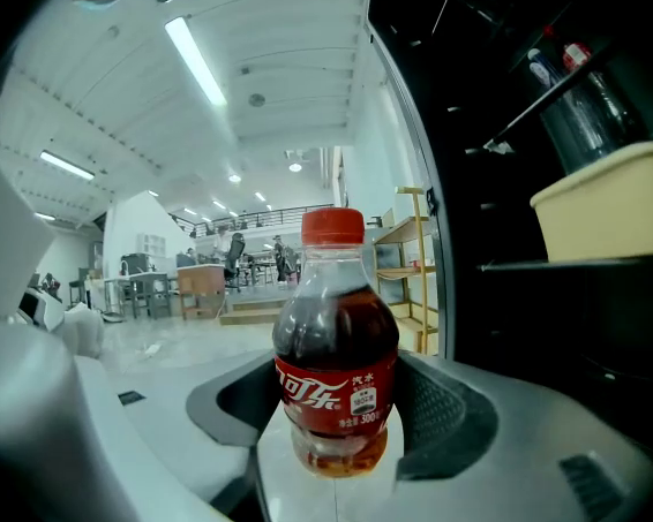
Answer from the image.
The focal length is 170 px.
Between point <254, 122> and point <377, 148>, what's the distance, in meters? A rough figure will do. Answer in JSON. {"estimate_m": 2.1}
Which one is more in the foreground, point <377, 148> or point <254, 122>? Answer in JSON. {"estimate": "point <377, 148>"}
How far does point <267, 152> lie from the point of view of this shot, in meters? A rough figure will do. Answer in JSON. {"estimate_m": 2.7}
what depth is point <378, 273> at
(in meters) A rough figure will do. Answer in JSON. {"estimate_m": 1.2}
Depth order question: does point <209, 267> come after point <422, 110> going away from the camera? Answer in JSON. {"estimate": true}
Estimate the distance from the camera to point <304, 108>. (in meters) A rough figure will do. Answer in JSON. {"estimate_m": 2.2}
How distant is point <422, 110> from point <209, 267>, in meters? A rough figure will do. Answer in JSON. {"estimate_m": 2.8}
